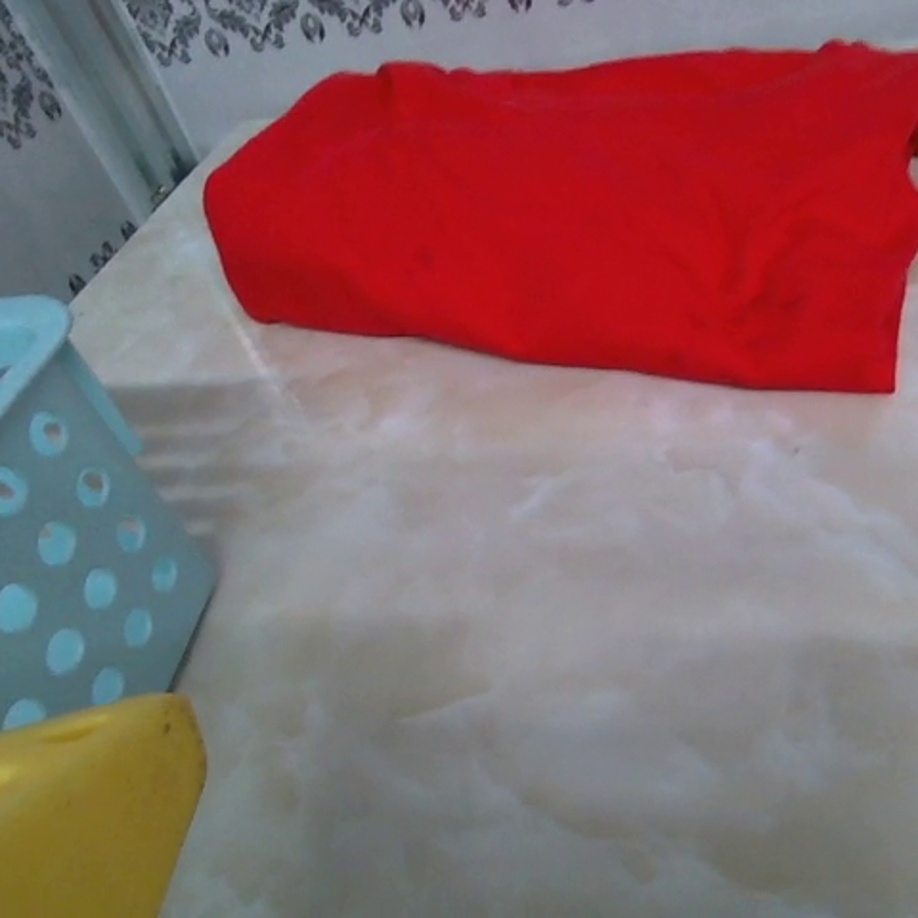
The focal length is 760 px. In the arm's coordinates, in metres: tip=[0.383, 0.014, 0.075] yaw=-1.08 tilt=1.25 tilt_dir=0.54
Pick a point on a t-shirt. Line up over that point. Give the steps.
T-shirt: pixel (582, 213)
Where the gripper would land: (616, 894)
Gap right in the picture ≈ -0.001 m
Gap up in the picture ≈ 0.183 m
Picture right, in the arm's axes = (cos(yaw), sin(yaw)) = (cos(-1.08), sin(-1.08)) = (0.471, -0.882)
Picture up, in the arm's axes = (-sin(yaw), cos(yaw)) = (0.882, 0.471)
Move = gap right · picture right + gap up · picture up = -0.001 · (0.471, -0.882) + 0.183 · (0.882, 0.471) = (0.161, 0.087) m
Target = tip + move = (0.383, 0.014) + (0.161, 0.087) = (0.544, 0.101) m
Length of the move = √(0.161² + 0.087²) = 0.183 m
Already lined up (within 0.02 m)? 0.183 ≥ 0.02, so no
